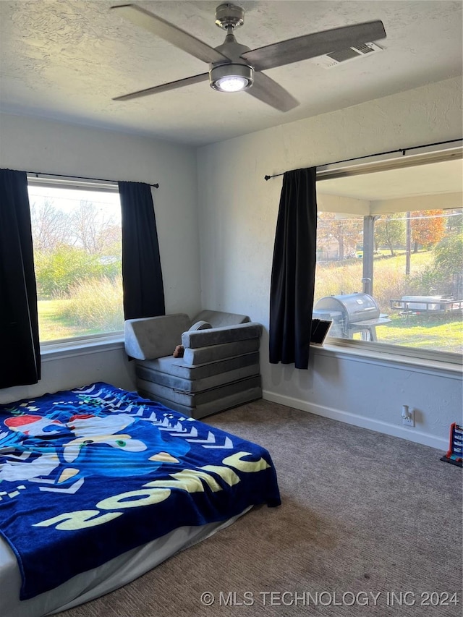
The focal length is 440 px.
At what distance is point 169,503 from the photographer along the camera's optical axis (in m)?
2.18

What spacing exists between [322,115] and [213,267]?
6.30 ft

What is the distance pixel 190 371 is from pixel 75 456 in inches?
51.8

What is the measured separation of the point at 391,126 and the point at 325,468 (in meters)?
2.54

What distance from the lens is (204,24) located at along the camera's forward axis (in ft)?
7.32

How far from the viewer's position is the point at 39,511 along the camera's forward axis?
209cm

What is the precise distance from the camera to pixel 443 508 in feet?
8.28

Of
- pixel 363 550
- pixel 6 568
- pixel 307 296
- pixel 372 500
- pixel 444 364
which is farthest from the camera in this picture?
pixel 307 296

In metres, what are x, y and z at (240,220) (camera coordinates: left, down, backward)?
(-0.09, -0.90, -4.53)

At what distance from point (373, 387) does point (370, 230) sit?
1295mm

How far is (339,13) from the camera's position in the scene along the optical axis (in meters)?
2.17

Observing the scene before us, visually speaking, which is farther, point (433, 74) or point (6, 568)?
point (433, 74)

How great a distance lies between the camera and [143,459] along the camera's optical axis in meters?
2.60

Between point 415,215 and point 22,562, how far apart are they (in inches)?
129

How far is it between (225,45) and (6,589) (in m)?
2.38

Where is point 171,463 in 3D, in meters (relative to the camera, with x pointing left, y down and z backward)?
(0.34, 0.89, -2.54)

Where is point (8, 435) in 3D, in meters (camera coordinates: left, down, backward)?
(1.49, 0.85, -2.96)

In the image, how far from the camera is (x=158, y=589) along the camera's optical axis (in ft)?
6.46

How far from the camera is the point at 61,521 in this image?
2.00 meters

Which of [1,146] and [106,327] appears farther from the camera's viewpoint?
[106,327]

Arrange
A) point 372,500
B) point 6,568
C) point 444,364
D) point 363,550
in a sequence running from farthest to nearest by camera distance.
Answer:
1. point 444,364
2. point 372,500
3. point 363,550
4. point 6,568

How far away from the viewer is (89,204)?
422 cm

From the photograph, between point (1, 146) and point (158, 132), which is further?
point (158, 132)
